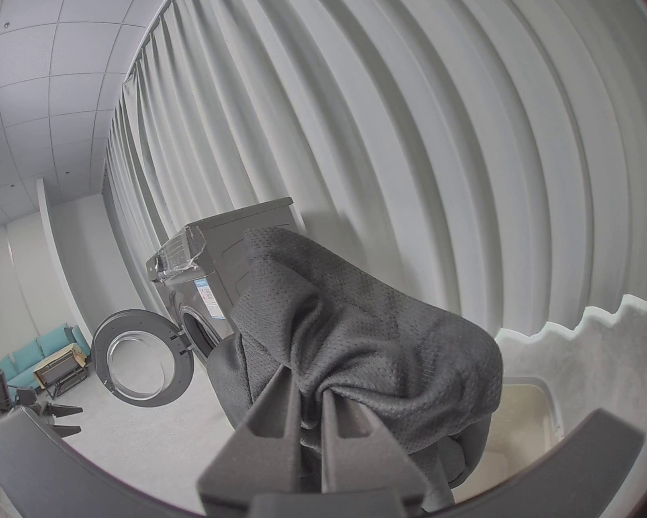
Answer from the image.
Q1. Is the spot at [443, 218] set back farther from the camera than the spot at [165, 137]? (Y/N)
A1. N

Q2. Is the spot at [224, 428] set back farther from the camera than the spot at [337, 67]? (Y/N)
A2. Y

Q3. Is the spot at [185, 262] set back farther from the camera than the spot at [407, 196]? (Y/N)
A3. N

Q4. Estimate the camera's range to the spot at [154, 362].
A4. 66.1 cm

